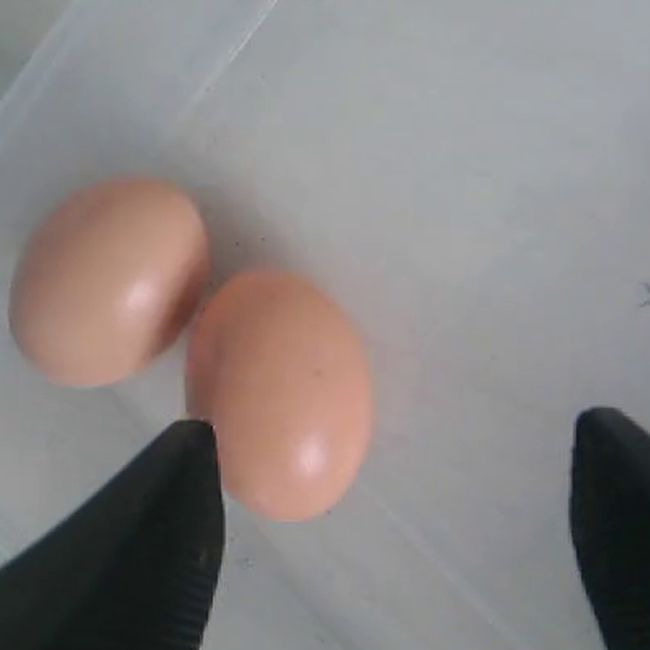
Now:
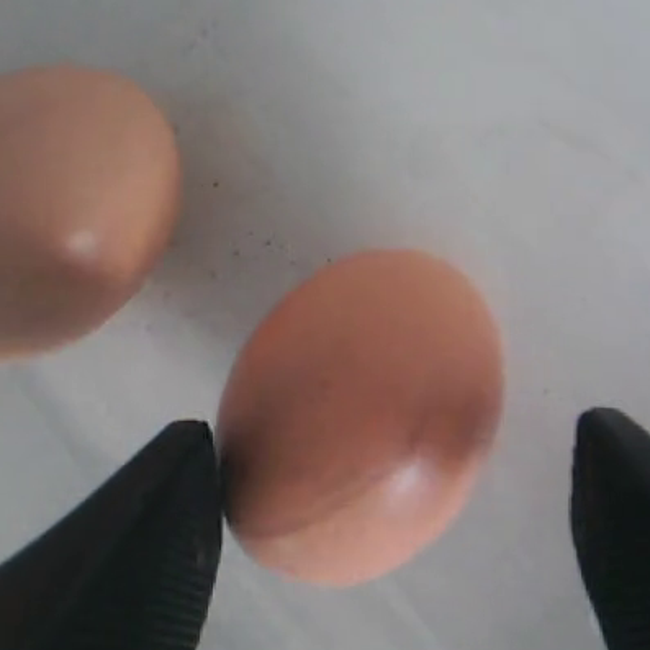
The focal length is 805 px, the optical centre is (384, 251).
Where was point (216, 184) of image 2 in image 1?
[236, 248]
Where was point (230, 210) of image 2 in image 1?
[247, 266]
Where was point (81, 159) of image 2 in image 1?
[135, 240]
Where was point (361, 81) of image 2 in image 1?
[327, 158]
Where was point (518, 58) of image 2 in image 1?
[435, 124]
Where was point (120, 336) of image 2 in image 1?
[181, 372]
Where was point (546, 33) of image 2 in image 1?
[452, 103]
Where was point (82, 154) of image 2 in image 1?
[136, 237]
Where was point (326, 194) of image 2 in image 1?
[315, 243]
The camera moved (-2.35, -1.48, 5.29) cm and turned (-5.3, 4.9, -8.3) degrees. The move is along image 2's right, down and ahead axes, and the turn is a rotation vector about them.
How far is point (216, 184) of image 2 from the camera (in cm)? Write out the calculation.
Same point in image 1: (236, 248)
Lens distortion: small
Corrected for the turn = (236, 248) rotated by (5.3, -4.9, 8.3) degrees = (170, 146)
Parallax in x = 170 − 216 = -46 px
Pixels from centre = 170 − 384 = -214 px
Depth = (focal length × move right − pixels from centre × move ahead) ÷ parallax = (805 × (-2.35) − (-214) × 5.29) ÷ (-46) = (-1891.75 − (-1132.06)) ÷ (-46) = -759.69 ÷ (-46) = 16.5 cm
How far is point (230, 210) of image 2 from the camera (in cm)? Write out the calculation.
Same point in image 1: (247, 266)
Lens distortion: small
Corrected for the turn = (247, 266) rotated by (5.3, -4.9, 8.3) degrees = (179, 166)
Parallax in x = 179 − 230 = -51 px
Pixels from centre = 179 − 384 = -205 px
Depth = (focal length × move right − pixels from centre × move ahead) ÷ parallax = (805 × (-2.35) − (-205) × 5.29) ÷ (-51) = (-1891.75 − (-1084.45)) ÷ (-51) = -807.3 ÷ (-51) = 15.8 cm
